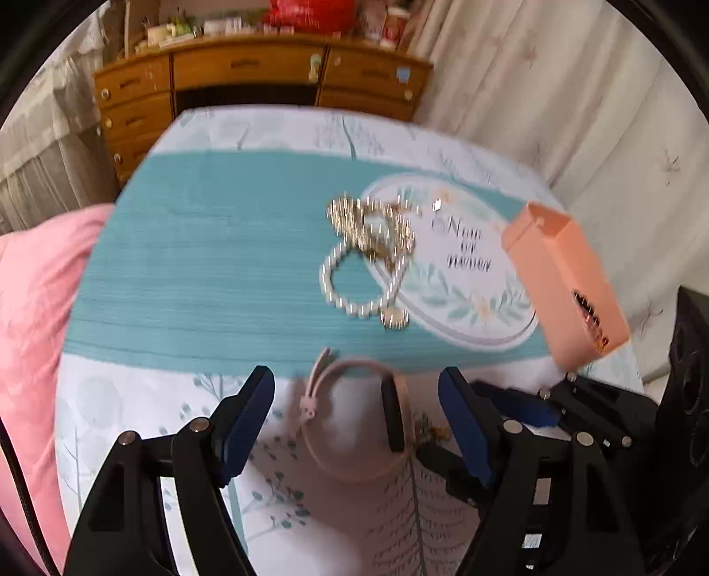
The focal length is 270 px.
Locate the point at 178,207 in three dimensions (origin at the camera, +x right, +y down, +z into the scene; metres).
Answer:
(-0.147, -0.079, 0.186)

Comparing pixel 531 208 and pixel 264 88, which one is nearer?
pixel 531 208

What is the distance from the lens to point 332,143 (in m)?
0.276

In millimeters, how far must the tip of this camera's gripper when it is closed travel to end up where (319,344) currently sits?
37

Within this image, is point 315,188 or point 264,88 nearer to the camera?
point 315,188

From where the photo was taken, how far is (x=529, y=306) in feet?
0.723

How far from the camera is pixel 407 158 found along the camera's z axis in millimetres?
295

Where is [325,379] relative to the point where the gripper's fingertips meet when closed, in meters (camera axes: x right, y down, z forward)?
(-0.015, 0.010, 0.020)

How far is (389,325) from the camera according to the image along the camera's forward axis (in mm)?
175

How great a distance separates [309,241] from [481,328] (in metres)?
0.147

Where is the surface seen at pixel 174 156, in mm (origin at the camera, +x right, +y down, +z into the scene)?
(-194, -157, 218)

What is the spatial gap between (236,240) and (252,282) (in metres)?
0.039

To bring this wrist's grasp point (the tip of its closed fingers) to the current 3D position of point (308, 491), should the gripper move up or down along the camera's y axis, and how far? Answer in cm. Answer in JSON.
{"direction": "down", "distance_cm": 6.6}

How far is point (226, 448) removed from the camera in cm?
6.5

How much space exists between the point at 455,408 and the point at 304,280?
0.125 meters

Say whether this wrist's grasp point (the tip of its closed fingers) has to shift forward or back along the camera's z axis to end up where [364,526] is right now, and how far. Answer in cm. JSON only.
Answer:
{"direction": "back", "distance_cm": 1.9}

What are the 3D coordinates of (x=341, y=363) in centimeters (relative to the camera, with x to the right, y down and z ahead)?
(-0.7, 3.7, 15.5)

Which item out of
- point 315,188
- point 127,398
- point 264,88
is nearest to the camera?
point 127,398

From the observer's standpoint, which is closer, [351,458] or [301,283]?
[351,458]

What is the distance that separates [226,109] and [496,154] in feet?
1.527

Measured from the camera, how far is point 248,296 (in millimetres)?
164

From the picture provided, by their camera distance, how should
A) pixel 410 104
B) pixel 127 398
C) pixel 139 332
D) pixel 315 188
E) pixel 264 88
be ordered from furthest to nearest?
1. pixel 410 104
2. pixel 264 88
3. pixel 315 188
4. pixel 139 332
5. pixel 127 398

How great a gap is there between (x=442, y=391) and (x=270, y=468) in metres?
0.096

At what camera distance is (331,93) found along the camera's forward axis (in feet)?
2.277

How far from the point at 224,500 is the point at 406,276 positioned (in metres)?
0.191

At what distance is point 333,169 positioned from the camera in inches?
9.82

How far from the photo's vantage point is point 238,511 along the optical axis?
102 mm
